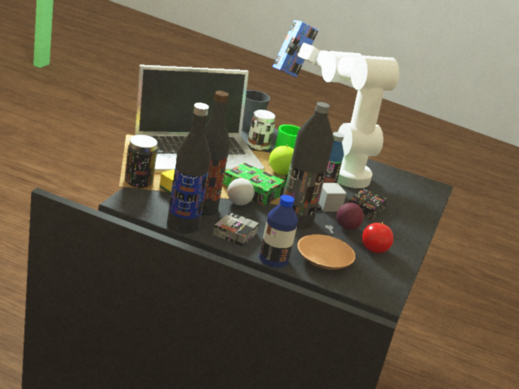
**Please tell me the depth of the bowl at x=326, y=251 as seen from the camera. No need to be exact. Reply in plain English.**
I'd estimate 6 ft.

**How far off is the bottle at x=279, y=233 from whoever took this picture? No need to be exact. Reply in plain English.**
Depth: 6 ft.

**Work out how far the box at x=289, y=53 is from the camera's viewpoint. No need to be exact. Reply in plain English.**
Roughly 8 ft from the viewpoint.

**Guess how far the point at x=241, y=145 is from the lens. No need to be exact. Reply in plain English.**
Looks like 7 ft.

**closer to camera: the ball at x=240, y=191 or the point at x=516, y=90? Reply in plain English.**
The ball at x=240, y=191 is the nearer one.

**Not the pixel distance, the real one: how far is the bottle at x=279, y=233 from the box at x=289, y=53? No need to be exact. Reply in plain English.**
approx 3 ft

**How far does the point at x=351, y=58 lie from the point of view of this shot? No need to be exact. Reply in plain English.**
Somewhere near 7 ft.

